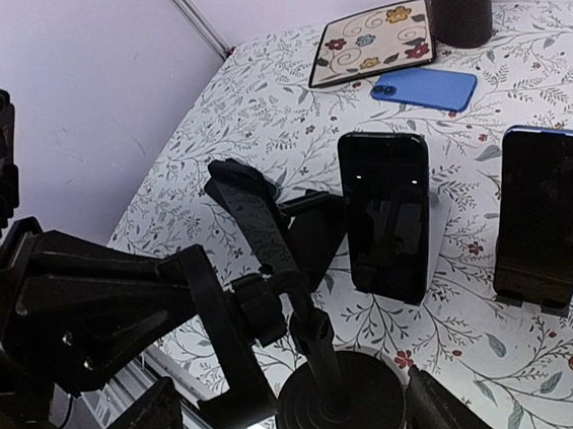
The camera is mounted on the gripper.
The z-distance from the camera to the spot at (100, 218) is 72.1 cm.
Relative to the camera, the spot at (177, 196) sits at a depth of 60.2 cm.
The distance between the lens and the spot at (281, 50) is 69.9 cm.
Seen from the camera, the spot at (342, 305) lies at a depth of 33.8 cm.
